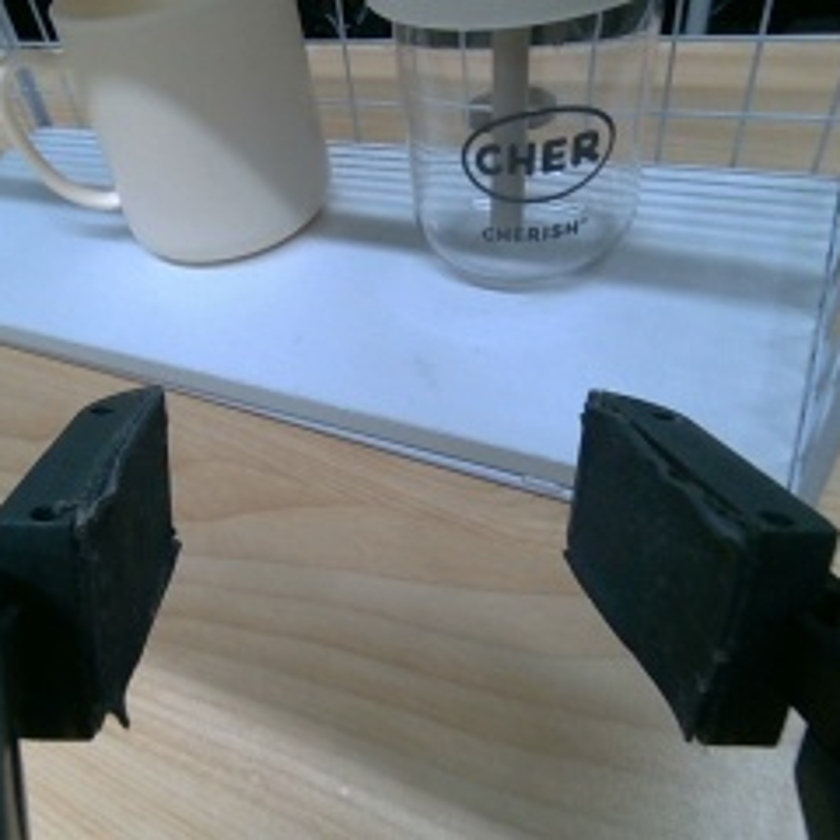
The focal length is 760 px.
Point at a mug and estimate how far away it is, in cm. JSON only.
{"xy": [190, 120], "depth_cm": 25.1}
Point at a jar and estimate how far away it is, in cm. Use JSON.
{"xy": [526, 148], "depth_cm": 20.4}
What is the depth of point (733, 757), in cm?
15.4
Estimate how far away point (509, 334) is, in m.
0.233
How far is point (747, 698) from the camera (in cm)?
6.9
